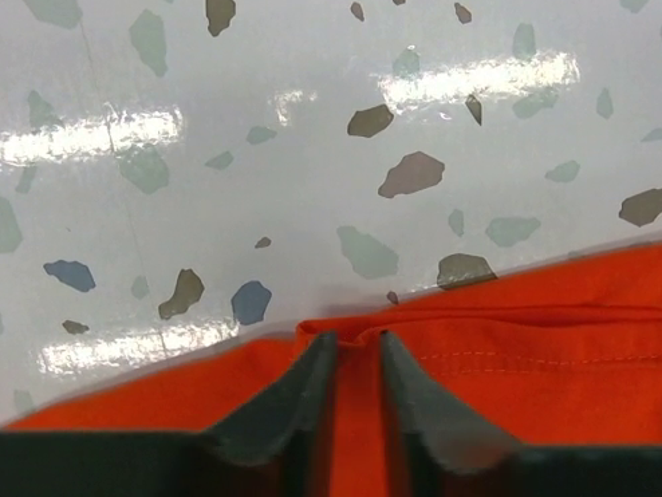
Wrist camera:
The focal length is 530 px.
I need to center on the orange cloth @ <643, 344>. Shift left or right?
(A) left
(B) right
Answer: B
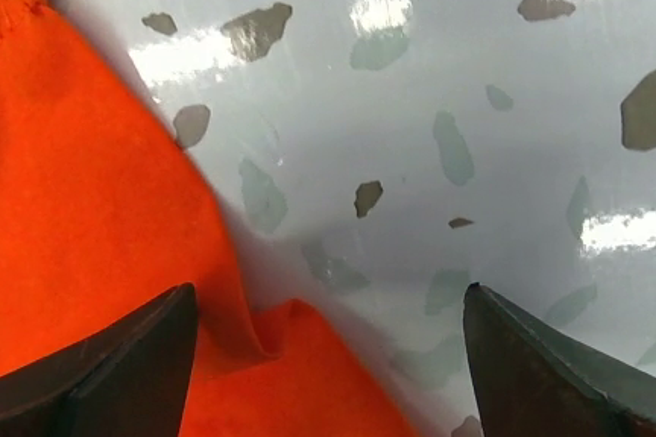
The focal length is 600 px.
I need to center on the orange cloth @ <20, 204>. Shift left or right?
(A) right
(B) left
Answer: B
